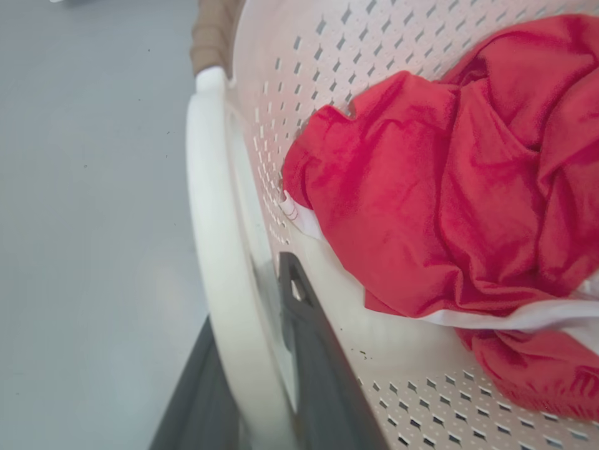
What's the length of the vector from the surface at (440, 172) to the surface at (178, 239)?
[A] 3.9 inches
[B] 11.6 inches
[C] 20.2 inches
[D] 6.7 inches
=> B
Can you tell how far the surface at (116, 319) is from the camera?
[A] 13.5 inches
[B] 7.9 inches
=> A
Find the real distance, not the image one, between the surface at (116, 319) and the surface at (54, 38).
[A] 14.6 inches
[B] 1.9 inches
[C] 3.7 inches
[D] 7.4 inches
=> A
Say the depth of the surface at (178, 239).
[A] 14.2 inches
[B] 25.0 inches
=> A
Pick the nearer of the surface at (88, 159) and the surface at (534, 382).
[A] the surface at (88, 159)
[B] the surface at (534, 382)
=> B
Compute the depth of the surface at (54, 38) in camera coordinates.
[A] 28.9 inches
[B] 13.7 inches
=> B
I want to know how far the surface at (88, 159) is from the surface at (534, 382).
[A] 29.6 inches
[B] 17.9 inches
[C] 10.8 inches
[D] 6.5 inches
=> B
